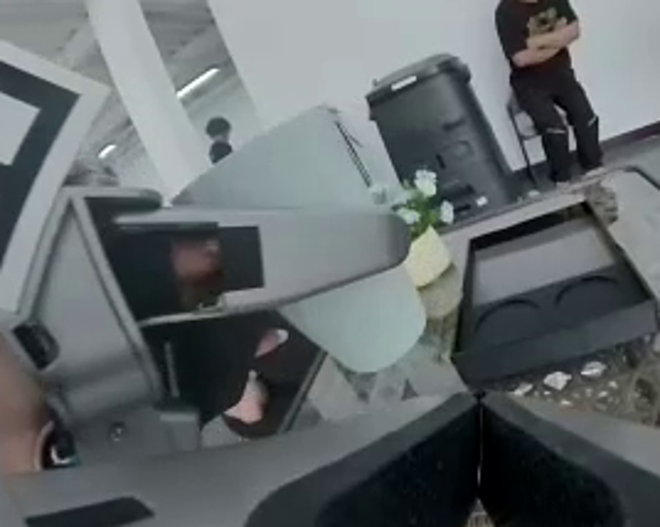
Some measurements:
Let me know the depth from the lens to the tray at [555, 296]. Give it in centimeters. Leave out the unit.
36.9
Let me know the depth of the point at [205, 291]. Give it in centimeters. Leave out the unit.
11.7
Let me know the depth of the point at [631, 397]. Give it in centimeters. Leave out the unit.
24.7
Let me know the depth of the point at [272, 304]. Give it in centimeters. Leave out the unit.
12.3
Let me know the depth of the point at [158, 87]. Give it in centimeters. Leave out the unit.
216.1
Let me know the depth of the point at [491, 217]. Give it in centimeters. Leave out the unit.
68.6
